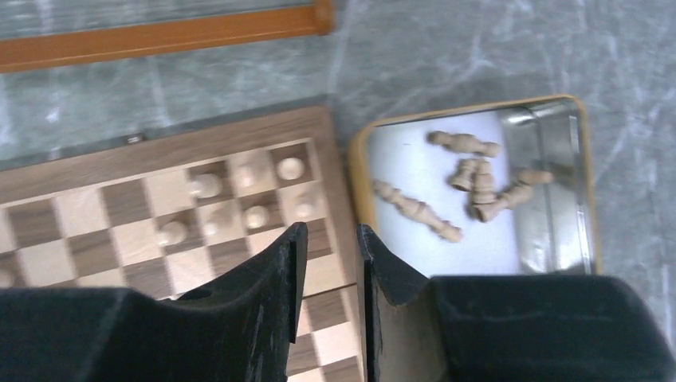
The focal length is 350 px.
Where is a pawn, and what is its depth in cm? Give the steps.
Position in the image: (172, 235)
Edges: (159, 233), (186, 233)
Size in pixels = 186 - 159 = 27 px
Actual size ≈ 2.0 cm
Distance from the camera = focal length × actual size / size in pixels = 350 × 2.0 / 27 = 25.9 cm
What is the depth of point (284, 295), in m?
0.102
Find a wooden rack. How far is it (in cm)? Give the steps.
Position in the image: (41, 52)
Edges: (164, 22), (168, 52)
Size in pixels = √((168 - 164)² + (52 - 22)²) = 30 px
Actual size ≈ 2.2 cm
Distance from the camera = focal length × actual size / size in pixels = 350 × 2.2 / 30 = 25.7 cm
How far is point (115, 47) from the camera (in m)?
0.243
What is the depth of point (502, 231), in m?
0.321
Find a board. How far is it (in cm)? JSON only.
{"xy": [88, 204], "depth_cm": 24.5}
